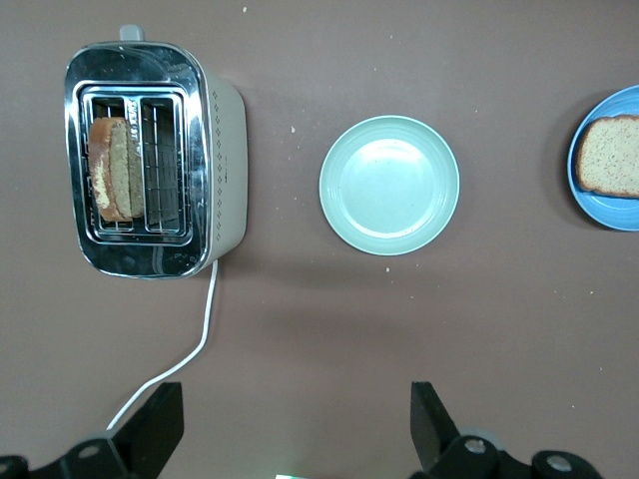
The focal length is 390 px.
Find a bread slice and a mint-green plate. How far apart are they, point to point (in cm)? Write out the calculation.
Bread slice: pixel (606, 167), depth ≈ 53.3 cm
Mint-green plate: pixel (389, 179), depth ≈ 56.6 cm
Offset across the image ≈ 29.6 cm
Depth offset = 56.6 - 53.3 = 3.3 cm
Total distance = sqrt(offset across the image^2 + depth offset^2) = sqrt(29.6^2 + 3.3^2) = 29.8 cm
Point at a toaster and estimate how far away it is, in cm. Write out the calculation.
Position in the image: (185, 115)
Edges: (151, 42), (163, 277)
Apparent size = sqrt((163 - 151)^2 + (277 - 42)^2) = 235 px
Actual size ≈ 24.3 cm
Distance = focal length * actual size / apparent size = 390 * 24.3 / 235 = 40.3 cm
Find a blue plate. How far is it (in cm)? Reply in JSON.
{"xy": [617, 214], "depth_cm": 55.2}
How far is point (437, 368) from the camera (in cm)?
62.3
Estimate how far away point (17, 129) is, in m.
0.589
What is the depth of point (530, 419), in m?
0.631
